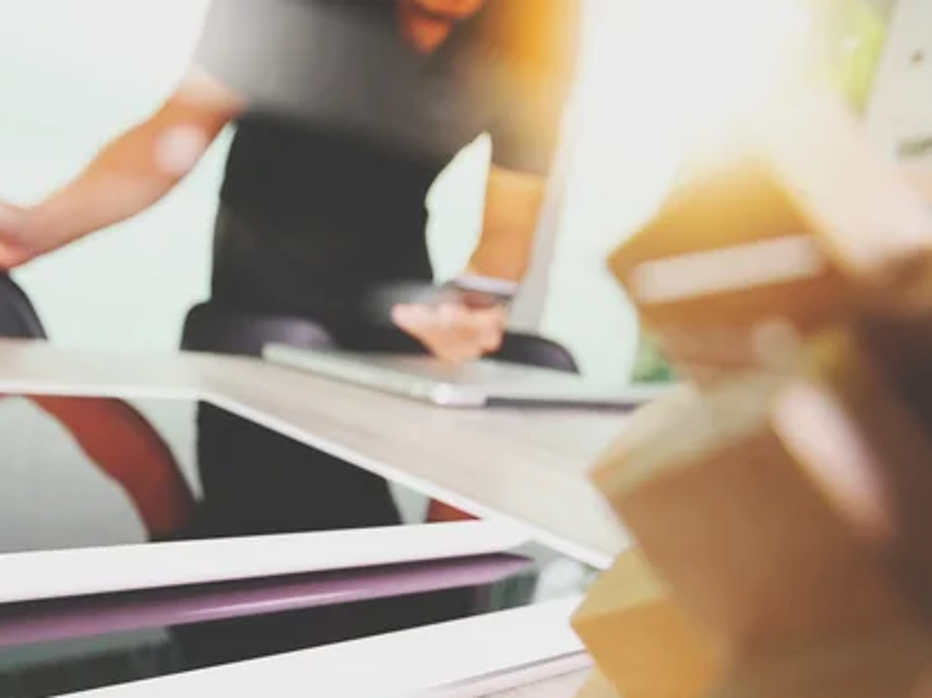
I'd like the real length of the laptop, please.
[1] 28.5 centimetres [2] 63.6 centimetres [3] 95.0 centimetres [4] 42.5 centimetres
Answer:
[1] 28.5 centimetres
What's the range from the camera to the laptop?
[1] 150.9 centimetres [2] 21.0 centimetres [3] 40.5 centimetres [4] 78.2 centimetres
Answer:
[4] 78.2 centimetres
